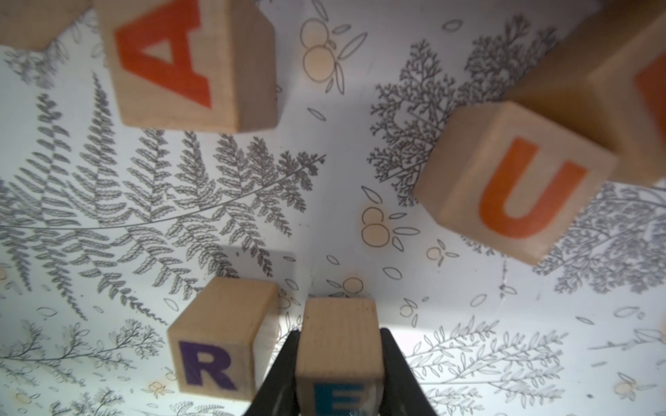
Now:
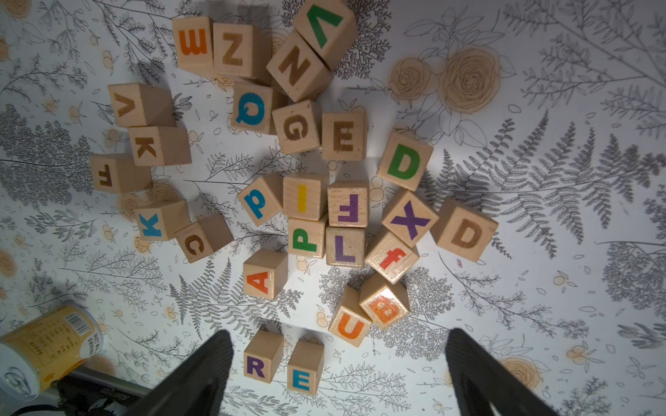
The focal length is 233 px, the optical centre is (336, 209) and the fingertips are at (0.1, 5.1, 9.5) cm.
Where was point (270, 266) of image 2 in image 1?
out of view
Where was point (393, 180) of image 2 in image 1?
out of view
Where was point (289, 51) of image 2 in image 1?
out of view
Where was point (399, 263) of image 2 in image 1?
out of view
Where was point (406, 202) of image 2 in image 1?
out of view
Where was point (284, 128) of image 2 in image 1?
out of view
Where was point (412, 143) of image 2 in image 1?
out of view
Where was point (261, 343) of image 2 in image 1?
[219, 308]
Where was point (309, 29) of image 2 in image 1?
out of view
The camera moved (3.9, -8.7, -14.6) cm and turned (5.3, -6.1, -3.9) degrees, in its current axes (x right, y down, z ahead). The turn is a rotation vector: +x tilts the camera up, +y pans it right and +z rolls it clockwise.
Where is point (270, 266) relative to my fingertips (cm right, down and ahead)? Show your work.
In image 1: out of view, so can't triangulate
Estimated depth ≈ 19.9 cm
Right of the camera ≈ -5.6 cm
Down from the camera ≈ 4.5 cm
From the fingertips = (right, down, depth) - fingertips = (-5.6, 4.5, 19.9) - (0.1, 5.1, 9.5) = (-5.7, -0.6, 10.4) cm
Would closing now pinch that exact spot? no
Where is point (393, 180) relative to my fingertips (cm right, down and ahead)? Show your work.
In image 1: out of view, so can't triangulate
Estimated depth ≈ 16.0 cm
Right of the camera = (x - centre x) * depth / focal length = (393 - 336) * 16.0 / 233 = 3.9 cm
Down from the camera = (y - centre y) * depth / focal length = (180 - 209) * 16.0 / 233 = -2.0 cm
From the fingertips = (right, down, depth) - fingertips = (3.9, -2.0, 16.0) - (0.1, 5.1, 9.5) = (3.8, -7.1, 6.5) cm
Would closing now pinch that exact spot? no
